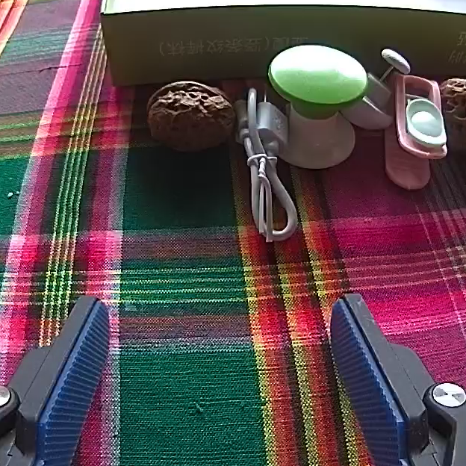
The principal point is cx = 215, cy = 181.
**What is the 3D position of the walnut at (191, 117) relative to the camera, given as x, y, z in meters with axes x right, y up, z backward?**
(-0.009, 0.023, -0.148)

